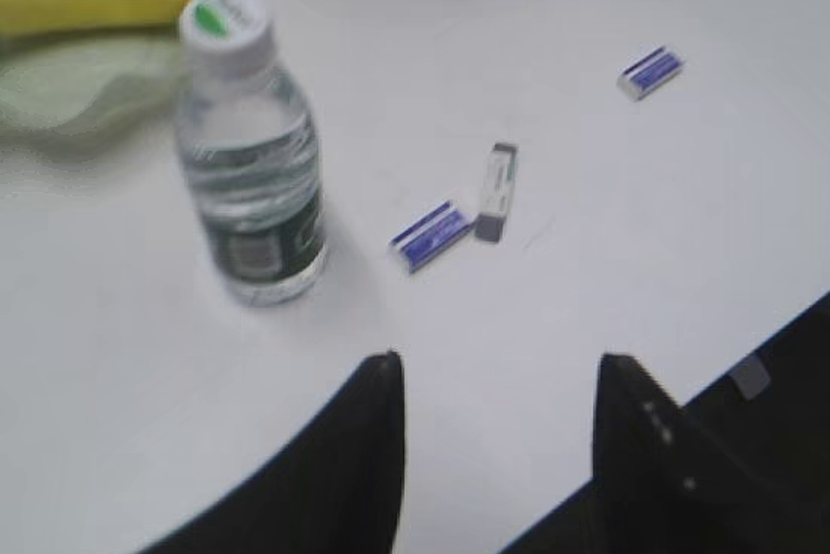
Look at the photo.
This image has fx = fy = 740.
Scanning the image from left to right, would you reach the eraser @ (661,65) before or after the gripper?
after
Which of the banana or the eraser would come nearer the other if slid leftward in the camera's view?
the eraser
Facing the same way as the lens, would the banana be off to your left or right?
left
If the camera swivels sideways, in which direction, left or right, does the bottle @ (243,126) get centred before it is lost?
left
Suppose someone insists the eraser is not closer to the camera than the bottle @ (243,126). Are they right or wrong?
right
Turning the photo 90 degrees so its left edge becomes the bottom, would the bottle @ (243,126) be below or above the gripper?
below
